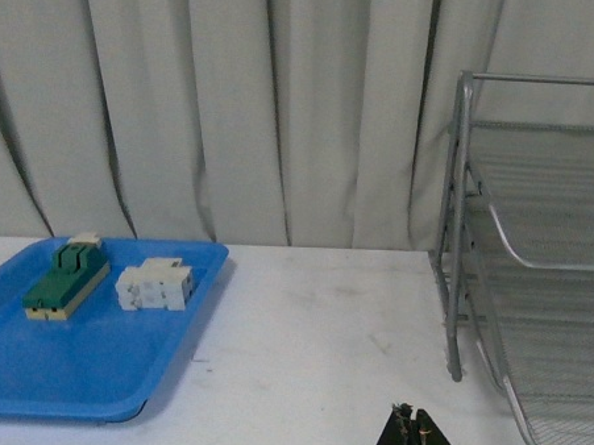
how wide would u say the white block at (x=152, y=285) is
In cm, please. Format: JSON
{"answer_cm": 8.7}
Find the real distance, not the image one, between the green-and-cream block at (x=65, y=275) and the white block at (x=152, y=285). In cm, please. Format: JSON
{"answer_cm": 11.6}
